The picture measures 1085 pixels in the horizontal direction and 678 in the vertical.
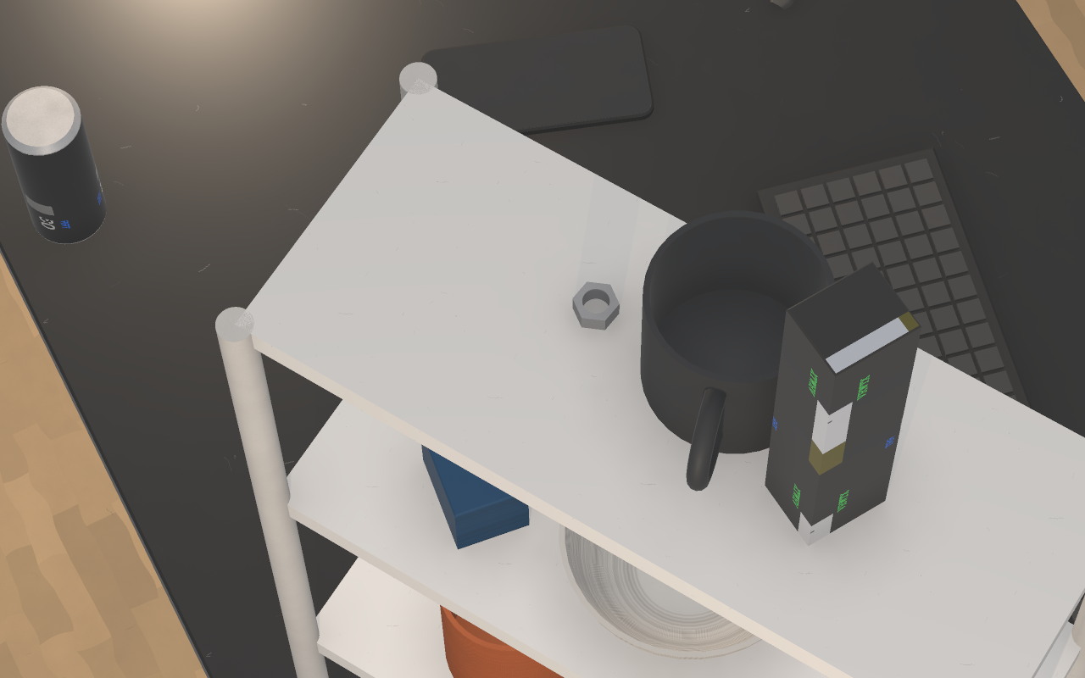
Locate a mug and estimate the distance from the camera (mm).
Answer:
[722, 329], 1496 mm

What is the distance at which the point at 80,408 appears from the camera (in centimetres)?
217.9

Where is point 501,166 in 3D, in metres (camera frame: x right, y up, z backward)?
(-0.020, 0.083, -1.541)

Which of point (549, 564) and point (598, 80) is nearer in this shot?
point (549, 564)

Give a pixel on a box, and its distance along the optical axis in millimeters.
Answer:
[840,402], 1319 millimeters

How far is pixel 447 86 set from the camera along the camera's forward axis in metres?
2.277

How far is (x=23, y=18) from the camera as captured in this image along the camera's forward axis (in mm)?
2317

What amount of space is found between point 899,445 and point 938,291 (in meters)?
0.730

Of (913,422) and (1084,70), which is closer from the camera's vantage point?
(913,422)

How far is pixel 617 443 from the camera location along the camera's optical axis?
147.5 centimetres

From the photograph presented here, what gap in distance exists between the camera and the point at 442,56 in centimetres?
228.8

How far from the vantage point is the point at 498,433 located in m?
1.478

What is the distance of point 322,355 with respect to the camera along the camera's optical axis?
4.912ft

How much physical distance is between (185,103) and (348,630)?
553 millimetres

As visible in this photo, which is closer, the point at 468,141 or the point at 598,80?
the point at 468,141

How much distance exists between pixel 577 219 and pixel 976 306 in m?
0.715

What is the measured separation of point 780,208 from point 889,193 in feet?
0.253

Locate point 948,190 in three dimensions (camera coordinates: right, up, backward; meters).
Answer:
(0.283, 0.104, -2.229)

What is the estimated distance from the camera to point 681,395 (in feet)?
4.708
